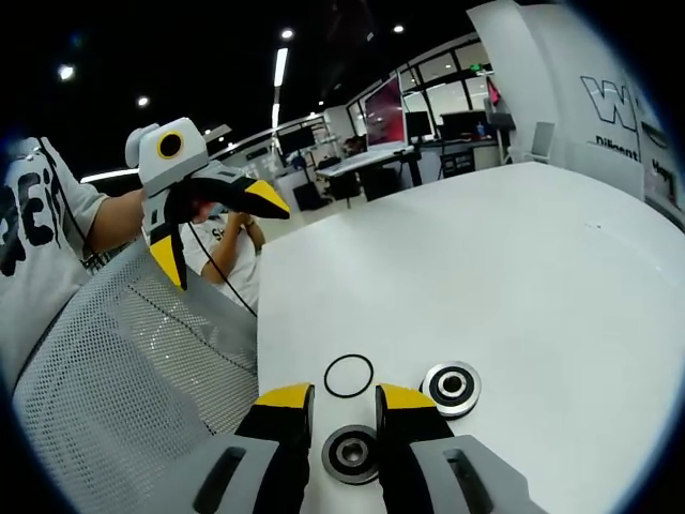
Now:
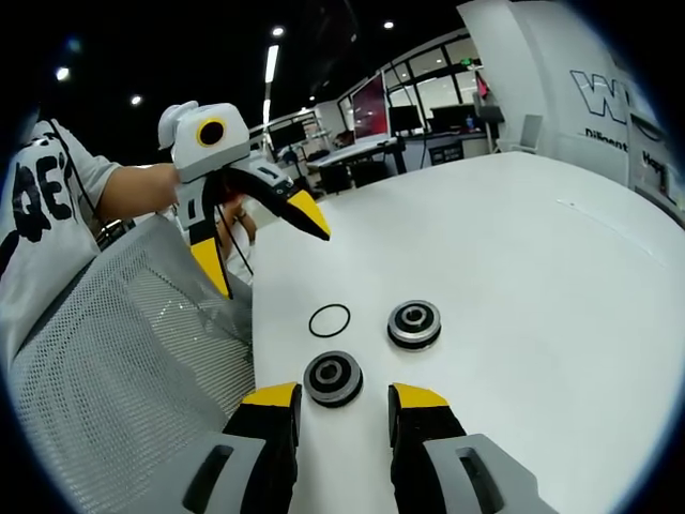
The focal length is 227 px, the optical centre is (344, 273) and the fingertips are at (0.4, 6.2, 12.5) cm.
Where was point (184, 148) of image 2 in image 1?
[147, 162]
